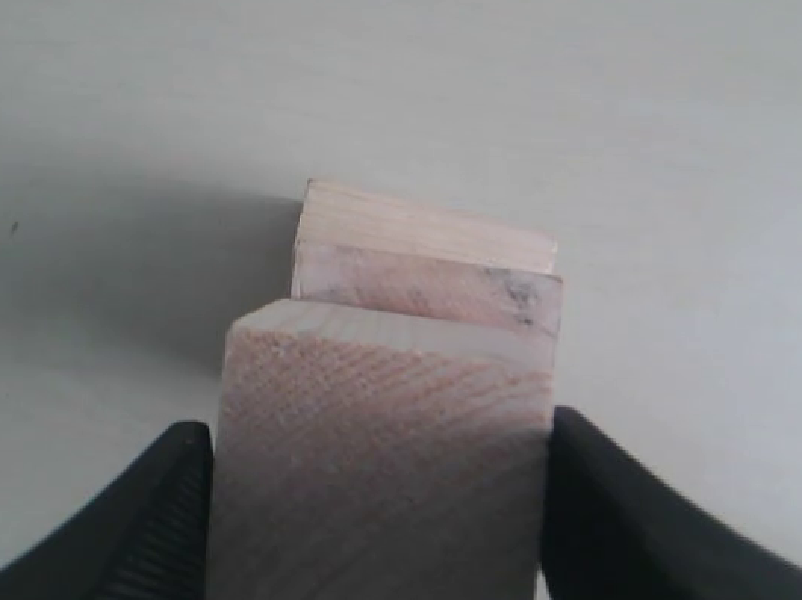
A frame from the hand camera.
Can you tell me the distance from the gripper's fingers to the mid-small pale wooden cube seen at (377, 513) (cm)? 1.5
